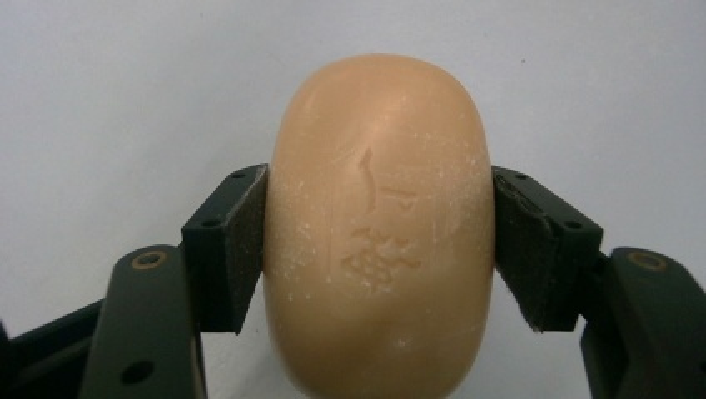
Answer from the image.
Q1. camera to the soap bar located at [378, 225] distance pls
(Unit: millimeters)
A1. 79 millimeters

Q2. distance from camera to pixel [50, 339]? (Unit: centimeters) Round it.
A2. 6 centimeters

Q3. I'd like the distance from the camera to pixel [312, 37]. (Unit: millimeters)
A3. 160 millimeters

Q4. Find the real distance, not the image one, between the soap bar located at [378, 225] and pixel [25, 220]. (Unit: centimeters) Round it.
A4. 15 centimeters

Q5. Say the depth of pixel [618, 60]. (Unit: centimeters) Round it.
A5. 16 centimeters

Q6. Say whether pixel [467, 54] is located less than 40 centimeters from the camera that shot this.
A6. yes

